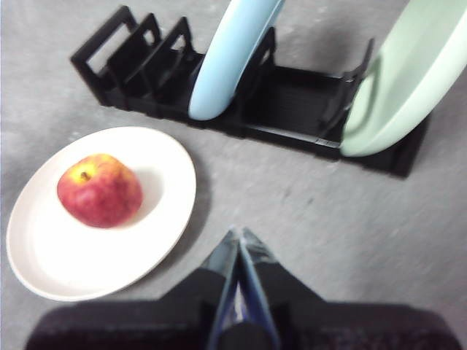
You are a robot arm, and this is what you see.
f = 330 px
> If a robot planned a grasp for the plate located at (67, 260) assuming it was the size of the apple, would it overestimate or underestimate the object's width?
underestimate
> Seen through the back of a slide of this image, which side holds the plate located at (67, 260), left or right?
right
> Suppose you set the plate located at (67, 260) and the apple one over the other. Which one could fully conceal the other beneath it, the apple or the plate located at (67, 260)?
the plate
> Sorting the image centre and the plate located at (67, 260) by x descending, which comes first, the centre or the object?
the centre
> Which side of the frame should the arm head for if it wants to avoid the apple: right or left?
right
